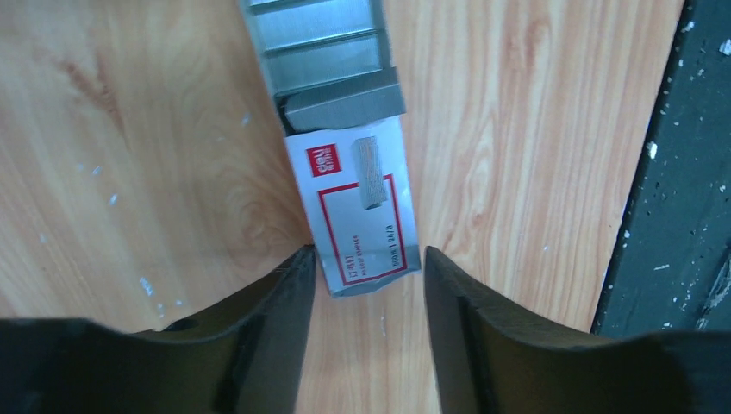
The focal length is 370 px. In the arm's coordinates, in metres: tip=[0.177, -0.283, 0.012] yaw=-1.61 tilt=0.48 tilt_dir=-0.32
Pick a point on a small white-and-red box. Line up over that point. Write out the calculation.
Small white-and-red box: pixel (361, 208)
Spot straight below the gripper: (368, 253)
Offset right in the picture ≈ -0.004 m
Offset up in the picture ≈ 0.023 m
Picture right, in the arm's axes = (cos(yaw), sin(yaw)) = (cos(-1.61), sin(-1.61)) = (-0.039, -0.999)
Picture up, in the arm's axes = (-sin(yaw), cos(yaw)) = (0.999, -0.039)
Move = offset right · picture right + offset up · picture up = -0.004 · (-0.039, -0.999) + 0.023 · (0.999, -0.039) = (0.023, 0.003) m
Goal = tip + move = (0.177, -0.283) + (0.023, 0.003) = (0.200, -0.280) m
Length of the move = √(0.023² + 0.003²) = 0.023 m
Lined up to begin with (within 0.02 m)? 0.023 ≥ 0.02, so no
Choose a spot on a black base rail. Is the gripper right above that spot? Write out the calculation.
Black base rail: pixel (671, 173)
Spot straight below the gripper: (368, 253)
Offset right in the picture ≈ 0.139 m
Offset up in the picture ≈ 0.025 m
Picture right, in the arm's axes = (cos(yaw), sin(yaw)) = (cos(-1.61), sin(-1.61)) = (-0.039, -0.999)
Picture up, in the arm's axes = (-sin(yaw), cos(yaw)) = (0.999, -0.039)
Move = offset right · picture right + offset up · picture up = 0.139 · (-0.039, -0.999) + 0.025 · (0.999, -0.039) = (0.020, -0.140) m
Goal = tip + move = (0.177, -0.283) + (0.020, -0.140) = (0.197, -0.423) m
Length of the move = √(0.020² + (-0.140)²) = 0.141 m
Lined up (within 0.02 m)? 0.141 ≥ 0.02, so no
